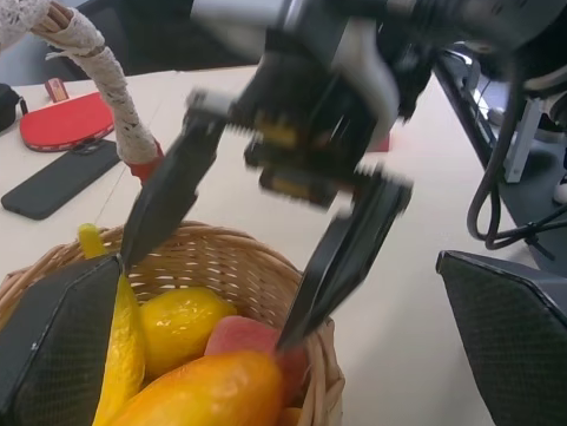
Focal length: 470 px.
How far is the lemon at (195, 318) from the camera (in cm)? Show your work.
Real size ≈ 5.6 cm
Endpoints: (145, 342), (228, 303)
Size in the image = √((228 − 145)² + (342 − 303)²) = 92 px
Distance = focal length × real size ÷ size in the image = 470 × 5.6 ÷ 92 = 28.6 cm
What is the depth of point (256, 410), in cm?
19.5
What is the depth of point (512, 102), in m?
0.27
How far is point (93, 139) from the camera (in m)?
0.66
